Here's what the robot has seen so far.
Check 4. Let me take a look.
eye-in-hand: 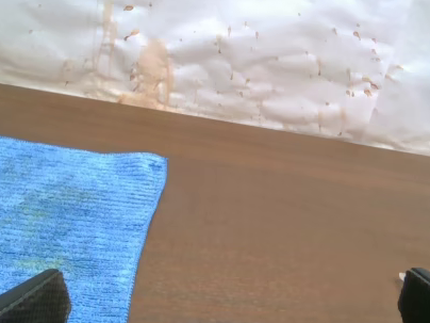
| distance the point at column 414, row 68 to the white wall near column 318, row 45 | 17.2 centimeters |
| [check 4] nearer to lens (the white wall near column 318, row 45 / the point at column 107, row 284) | the point at column 107, row 284 |
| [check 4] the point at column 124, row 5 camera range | 55.0 centimeters |
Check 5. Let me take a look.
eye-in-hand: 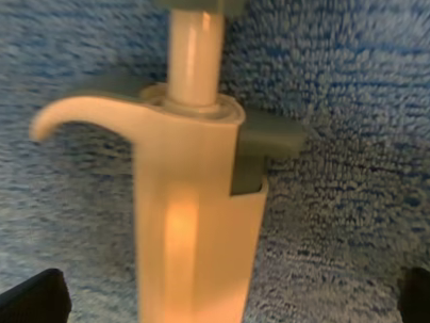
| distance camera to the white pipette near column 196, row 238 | 7.5 centimeters |
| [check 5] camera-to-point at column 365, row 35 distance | 7.5 centimeters |
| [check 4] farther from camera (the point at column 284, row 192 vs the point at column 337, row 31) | the point at column 337, row 31 |
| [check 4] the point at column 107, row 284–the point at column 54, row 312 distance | 20.6 centimeters |
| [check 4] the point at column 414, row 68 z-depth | 57.4 centimeters |
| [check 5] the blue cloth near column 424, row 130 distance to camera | 7.9 centimeters |
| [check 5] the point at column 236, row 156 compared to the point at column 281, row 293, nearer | the point at column 236, row 156 |
